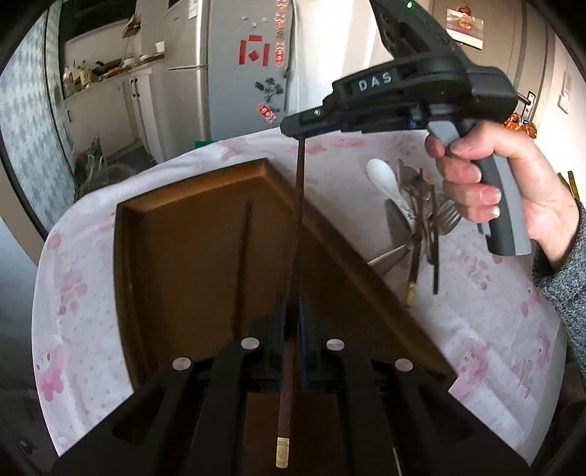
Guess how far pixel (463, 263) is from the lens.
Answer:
0.201 m
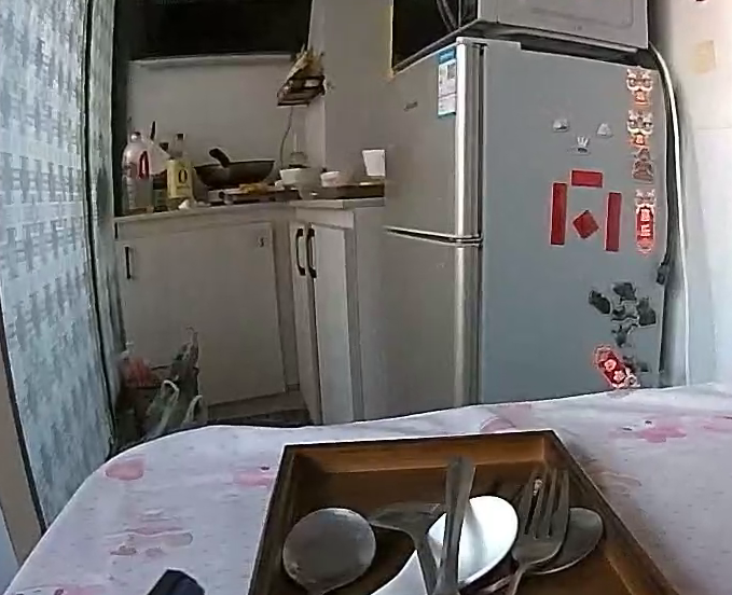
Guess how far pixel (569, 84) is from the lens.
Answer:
0.980 m
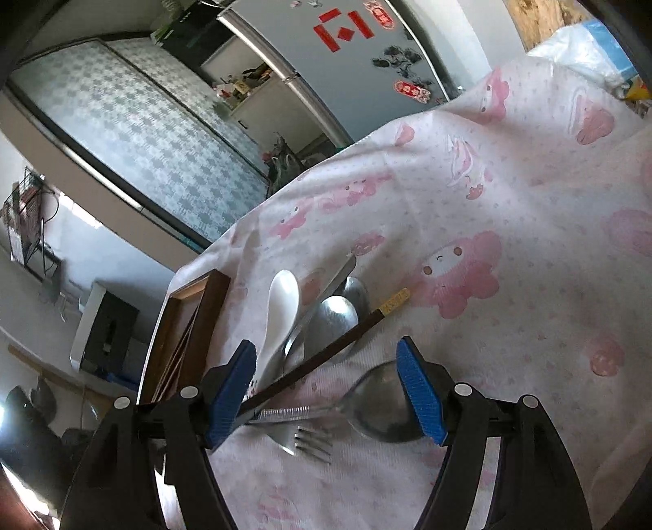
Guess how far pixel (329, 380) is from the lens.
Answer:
0.152 m
